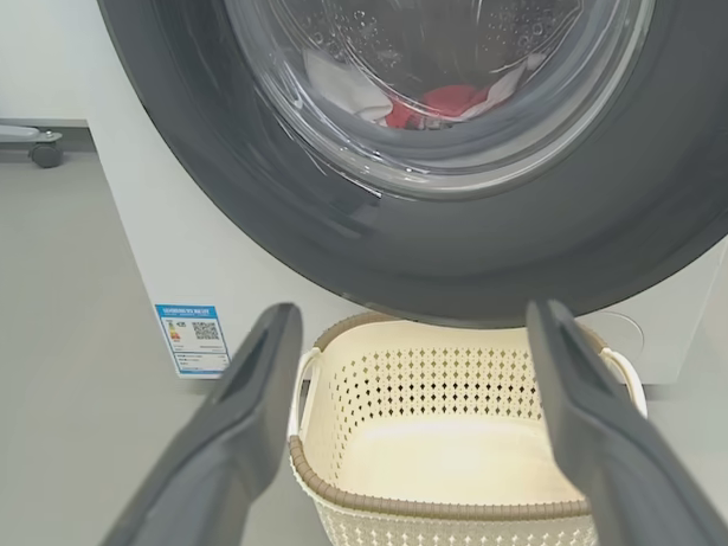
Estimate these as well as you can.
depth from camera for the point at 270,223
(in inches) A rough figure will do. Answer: 18 inches
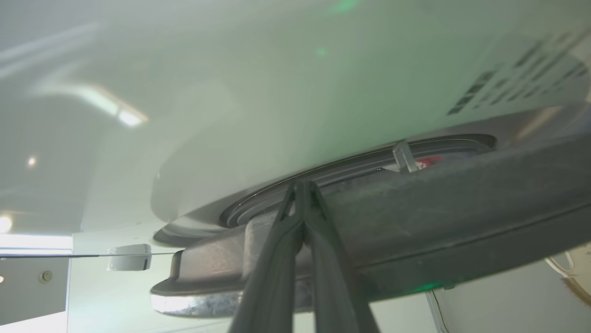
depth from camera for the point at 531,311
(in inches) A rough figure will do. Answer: 20 inches
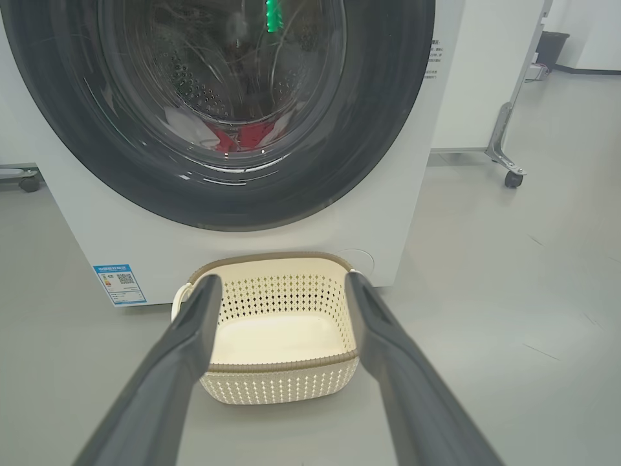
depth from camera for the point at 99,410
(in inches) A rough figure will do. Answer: 17 inches
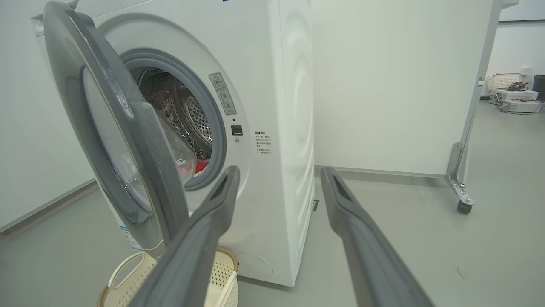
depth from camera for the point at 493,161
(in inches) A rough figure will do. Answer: 44 inches
